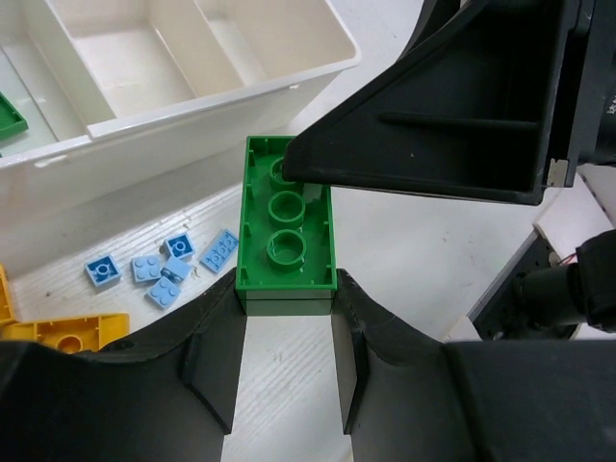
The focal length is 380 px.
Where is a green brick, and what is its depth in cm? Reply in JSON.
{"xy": [285, 278], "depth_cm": 12.4}
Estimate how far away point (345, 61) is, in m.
0.268
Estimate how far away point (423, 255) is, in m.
0.379
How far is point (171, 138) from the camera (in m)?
0.219
